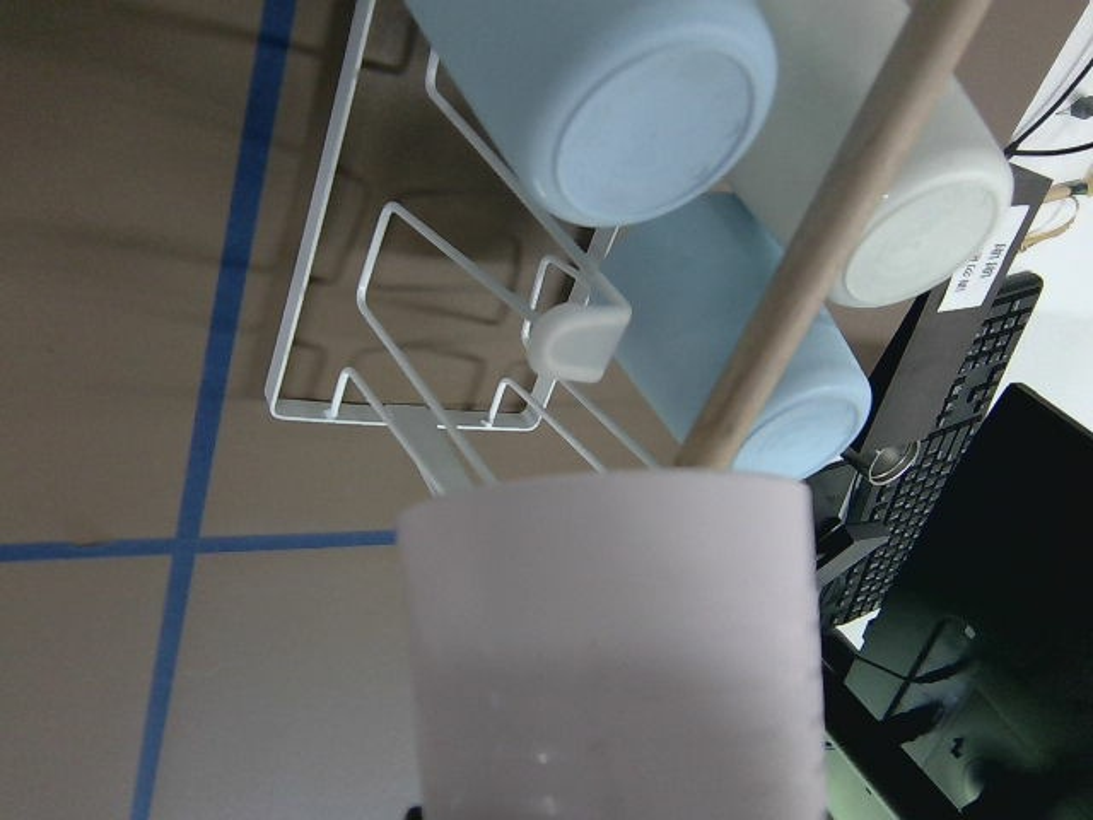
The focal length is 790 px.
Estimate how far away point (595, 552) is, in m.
0.083
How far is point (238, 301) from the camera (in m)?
0.306
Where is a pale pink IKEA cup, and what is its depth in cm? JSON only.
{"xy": [615, 650], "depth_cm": 8.4}
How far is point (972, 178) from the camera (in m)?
0.202
